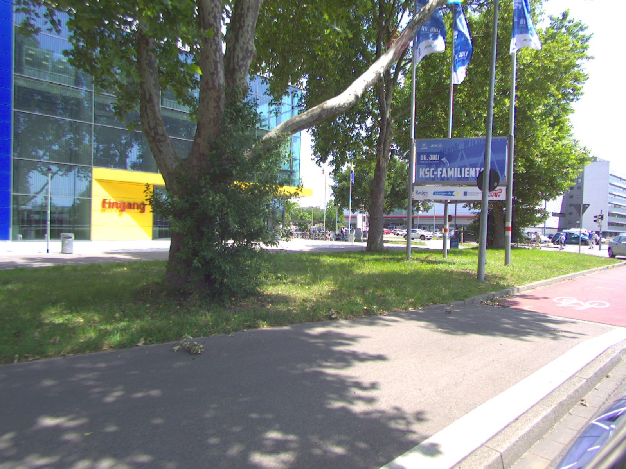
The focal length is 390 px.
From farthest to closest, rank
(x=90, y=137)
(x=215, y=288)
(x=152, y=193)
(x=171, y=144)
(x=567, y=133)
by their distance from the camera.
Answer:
(x=567, y=133), (x=90, y=137), (x=171, y=144), (x=215, y=288), (x=152, y=193)

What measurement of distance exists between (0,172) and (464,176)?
26613 millimetres

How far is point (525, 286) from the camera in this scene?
1015 centimetres

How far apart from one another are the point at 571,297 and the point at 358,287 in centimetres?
488

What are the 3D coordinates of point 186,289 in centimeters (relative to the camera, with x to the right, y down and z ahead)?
(-202, 84, 608)

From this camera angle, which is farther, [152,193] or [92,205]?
[92,205]

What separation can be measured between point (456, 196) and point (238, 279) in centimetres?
1038

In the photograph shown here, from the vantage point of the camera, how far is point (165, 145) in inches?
262

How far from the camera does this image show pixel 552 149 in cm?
2835

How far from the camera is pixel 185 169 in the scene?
6.24 meters

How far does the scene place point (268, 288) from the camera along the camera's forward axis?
7341 mm

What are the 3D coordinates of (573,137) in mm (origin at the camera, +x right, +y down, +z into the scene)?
(17442, -6281, 26995)

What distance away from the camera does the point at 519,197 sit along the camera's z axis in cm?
2928

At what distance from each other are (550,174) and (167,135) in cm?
2684

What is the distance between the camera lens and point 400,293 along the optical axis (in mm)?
7706

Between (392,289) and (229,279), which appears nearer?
(229,279)

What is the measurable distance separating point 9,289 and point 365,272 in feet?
26.0

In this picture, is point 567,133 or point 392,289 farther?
point 567,133

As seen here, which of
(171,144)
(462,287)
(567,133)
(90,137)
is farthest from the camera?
(567,133)

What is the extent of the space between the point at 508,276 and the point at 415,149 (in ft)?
18.5

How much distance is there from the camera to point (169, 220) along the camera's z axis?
5075mm

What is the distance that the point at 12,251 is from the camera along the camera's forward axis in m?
19.0

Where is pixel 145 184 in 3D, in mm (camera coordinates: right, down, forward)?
(-2621, -748, 5930)
